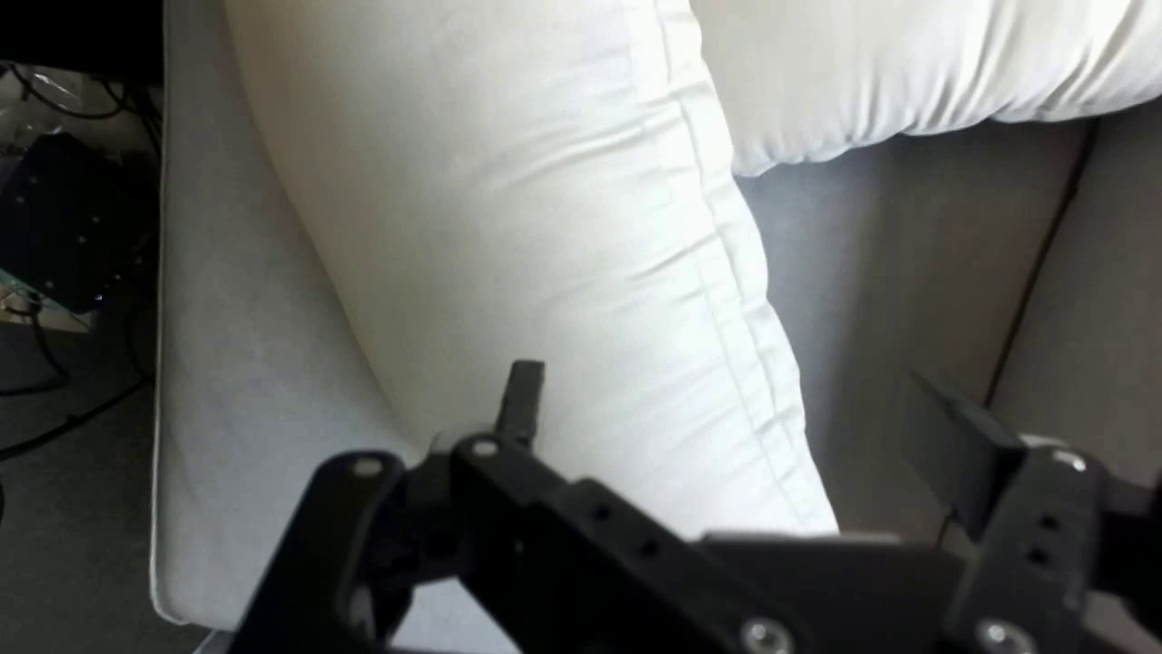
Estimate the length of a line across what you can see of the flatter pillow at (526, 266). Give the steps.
Physical size ~ 18.1 cm
Opposite edges: (349, 317), (744, 204)
Size in pixels = sqrt((744 - 349)**2 + (317 - 204)**2) = 411 px
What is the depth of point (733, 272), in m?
0.255
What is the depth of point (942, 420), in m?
0.142
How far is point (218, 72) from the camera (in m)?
0.442
